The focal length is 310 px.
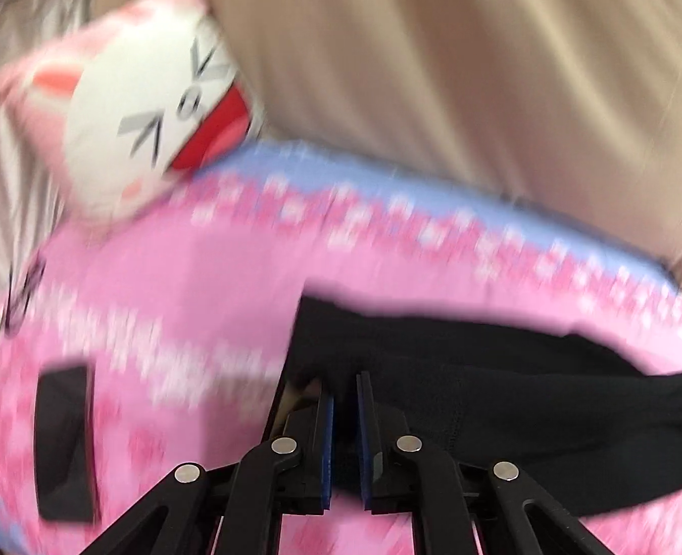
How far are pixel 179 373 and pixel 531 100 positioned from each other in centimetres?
50.8

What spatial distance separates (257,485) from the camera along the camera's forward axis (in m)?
0.06

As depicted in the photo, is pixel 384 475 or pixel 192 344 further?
pixel 192 344

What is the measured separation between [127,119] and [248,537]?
44.5 cm

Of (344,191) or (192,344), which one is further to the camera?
(344,191)

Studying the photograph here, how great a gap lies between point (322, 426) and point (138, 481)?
0.21 metres

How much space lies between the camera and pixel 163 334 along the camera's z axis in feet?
0.88

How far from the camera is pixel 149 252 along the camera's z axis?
0.34m

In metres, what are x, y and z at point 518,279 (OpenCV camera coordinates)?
(0.240, -0.002, 0.383)

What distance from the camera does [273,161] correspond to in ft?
1.67

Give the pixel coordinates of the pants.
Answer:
[521,396]

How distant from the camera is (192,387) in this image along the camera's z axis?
237 millimetres

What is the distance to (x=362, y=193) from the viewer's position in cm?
46.9

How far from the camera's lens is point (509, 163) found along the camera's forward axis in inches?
16.74

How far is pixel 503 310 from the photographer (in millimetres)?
340

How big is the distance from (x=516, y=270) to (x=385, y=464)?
40.5 centimetres

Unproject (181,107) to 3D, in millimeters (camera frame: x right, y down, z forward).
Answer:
(-221, -243, 356)

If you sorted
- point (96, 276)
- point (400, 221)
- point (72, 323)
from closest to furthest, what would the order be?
1. point (72, 323)
2. point (96, 276)
3. point (400, 221)
